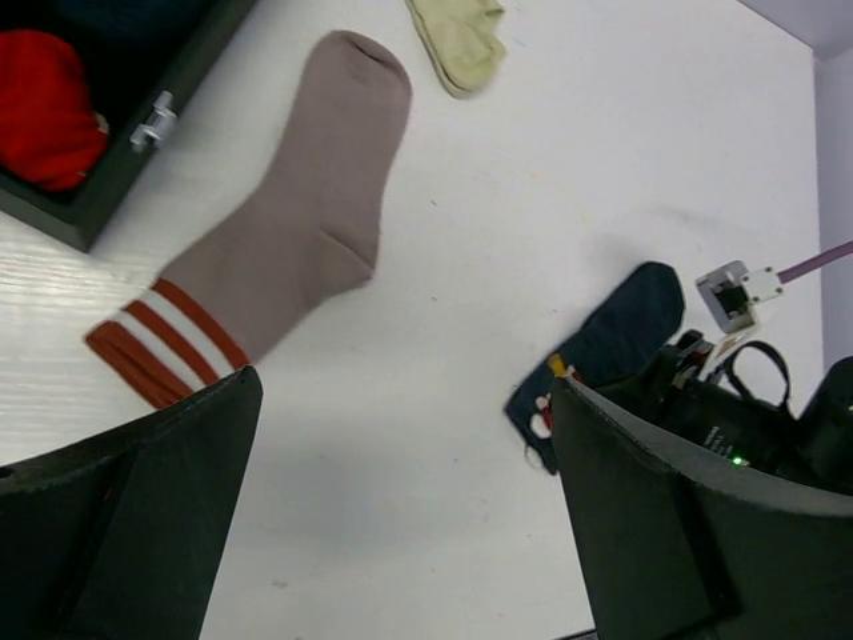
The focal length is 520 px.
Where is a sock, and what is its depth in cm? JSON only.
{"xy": [297, 246], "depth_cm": 34.3}
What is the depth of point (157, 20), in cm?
27.2
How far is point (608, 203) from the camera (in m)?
0.51
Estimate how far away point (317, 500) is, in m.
0.35
